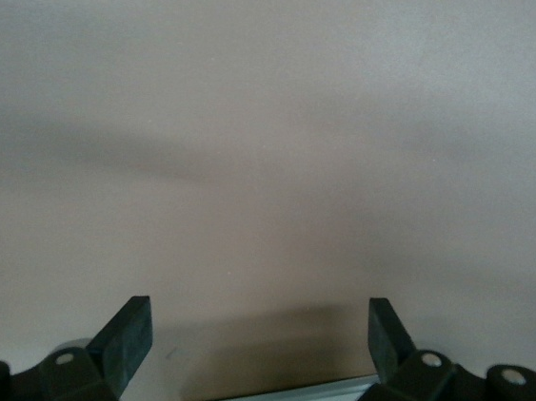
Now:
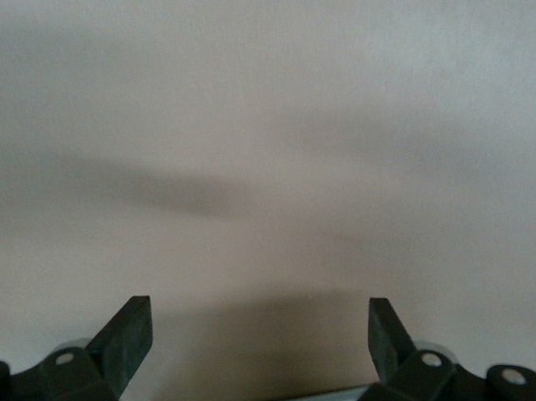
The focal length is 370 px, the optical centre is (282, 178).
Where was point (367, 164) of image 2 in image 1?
[352, 209]
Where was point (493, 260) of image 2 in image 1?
[452, 279]
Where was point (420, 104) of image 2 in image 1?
[393, 164]
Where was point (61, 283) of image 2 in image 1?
[112, 300]
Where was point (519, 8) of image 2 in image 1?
[467, 95]
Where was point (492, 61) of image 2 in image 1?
[448, 132]
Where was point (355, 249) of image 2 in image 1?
[343, 272]
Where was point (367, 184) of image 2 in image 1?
[352, 223]
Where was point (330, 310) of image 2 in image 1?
[323, 318]
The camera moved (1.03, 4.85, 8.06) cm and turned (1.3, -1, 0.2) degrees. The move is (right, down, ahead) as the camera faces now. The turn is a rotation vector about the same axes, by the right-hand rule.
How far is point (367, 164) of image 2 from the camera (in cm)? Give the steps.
Same point in image 1: (352, 209)
Lens distortion: small
With the camera's turn undone = (352, 209) rotated by (-1.3, 1, -0.2) degrees = (359, 217)
Parallax in y = 217 - 164 = 53 px
Pixels from centre = 217 - 178 = 39 px
Depth = (focal length * move down - pixels from centre * move ahead) / parallax = (370 * 4.85 - 39 * 8.06) / 53 = (1794.5 - 314.34) / 53 = 1480.16 / 53 = 27.9 cm
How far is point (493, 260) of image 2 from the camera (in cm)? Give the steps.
Same point in image 1: (452, 279)
Lens distortion: small
With the camera's turn undone = (452, 279) rotated by (-1.3, 1, -0.2) degrees = (461, 288)
Parallax in x = 461 - 493 = -32 px
Pixels from centre = 461 - 282 = 179 px
Depth = (focal length * move right - pixels from centre * move ahead) / parallax = (370 * 1.03 - 179 * 8.06) / (-32) = (381.1 - 1442.74) / (-32) = -1061.64 / (-32) = 33.2 cm
